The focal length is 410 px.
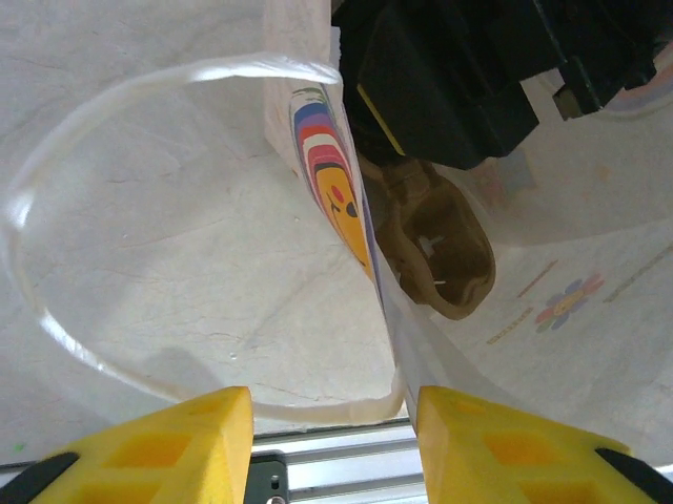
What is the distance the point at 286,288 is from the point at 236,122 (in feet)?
0.476

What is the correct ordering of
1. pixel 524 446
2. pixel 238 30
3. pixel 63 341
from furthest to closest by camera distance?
pixel 238 30, pixel 63 341, pixel 524 446

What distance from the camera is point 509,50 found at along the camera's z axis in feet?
0.407

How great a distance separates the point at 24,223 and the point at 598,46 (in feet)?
1.229

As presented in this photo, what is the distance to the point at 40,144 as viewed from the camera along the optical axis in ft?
1.056

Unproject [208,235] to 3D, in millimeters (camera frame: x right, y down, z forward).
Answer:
(-99, -14, 336)

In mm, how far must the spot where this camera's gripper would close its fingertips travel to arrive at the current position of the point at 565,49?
114

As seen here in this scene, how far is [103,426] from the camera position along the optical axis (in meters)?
0.317

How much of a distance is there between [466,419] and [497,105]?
107 millimetres

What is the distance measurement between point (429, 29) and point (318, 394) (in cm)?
28.4

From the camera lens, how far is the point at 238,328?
13.20 inches

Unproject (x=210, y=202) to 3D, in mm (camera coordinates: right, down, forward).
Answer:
(-98, -42, 338)

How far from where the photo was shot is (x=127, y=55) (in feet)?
1.099

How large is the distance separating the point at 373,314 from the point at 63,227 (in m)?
0.258

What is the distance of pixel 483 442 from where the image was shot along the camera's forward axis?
0.067 m

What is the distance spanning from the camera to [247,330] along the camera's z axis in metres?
0.336

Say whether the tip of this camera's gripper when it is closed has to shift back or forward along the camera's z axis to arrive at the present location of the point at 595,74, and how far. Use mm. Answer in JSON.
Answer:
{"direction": "forward", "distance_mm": 26}

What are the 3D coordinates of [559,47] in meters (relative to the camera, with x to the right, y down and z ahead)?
(0.063, -0.057, 0.113)

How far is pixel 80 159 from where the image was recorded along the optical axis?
326 millimetres

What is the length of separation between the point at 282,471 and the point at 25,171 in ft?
1.028

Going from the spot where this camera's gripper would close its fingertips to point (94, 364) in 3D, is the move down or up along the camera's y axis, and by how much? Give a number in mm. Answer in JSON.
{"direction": "down", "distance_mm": 52}

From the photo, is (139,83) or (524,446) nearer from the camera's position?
(524,446)

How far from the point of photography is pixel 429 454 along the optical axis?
0.083m

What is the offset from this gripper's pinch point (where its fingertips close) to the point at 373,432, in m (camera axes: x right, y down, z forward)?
(0.036, 0.115, 0.252)

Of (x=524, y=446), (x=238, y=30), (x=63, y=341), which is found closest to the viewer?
(x=524, y=446)

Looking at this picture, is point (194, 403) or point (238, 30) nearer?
point (194, 403)

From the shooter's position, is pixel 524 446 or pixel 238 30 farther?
pixel 238 30
